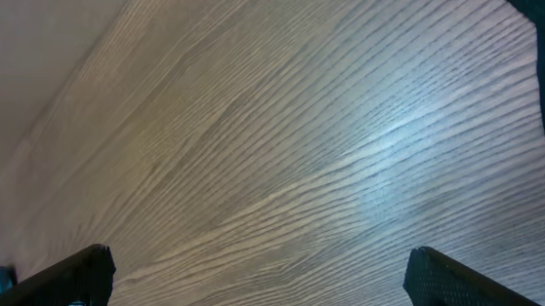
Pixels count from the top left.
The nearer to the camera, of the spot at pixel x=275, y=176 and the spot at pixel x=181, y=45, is the spot at pixel x=275, y=176.
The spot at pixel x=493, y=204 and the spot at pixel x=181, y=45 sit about 391 millimetres from each other.
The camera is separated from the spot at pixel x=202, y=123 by 405 millimetres.
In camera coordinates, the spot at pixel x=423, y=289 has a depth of 89 millimetres.
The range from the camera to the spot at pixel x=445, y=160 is 270 millimetres.
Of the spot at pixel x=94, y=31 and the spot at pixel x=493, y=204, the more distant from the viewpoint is the spot at pixel x=94, y=31.
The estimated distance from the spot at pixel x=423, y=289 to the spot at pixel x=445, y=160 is 212 millimetres.
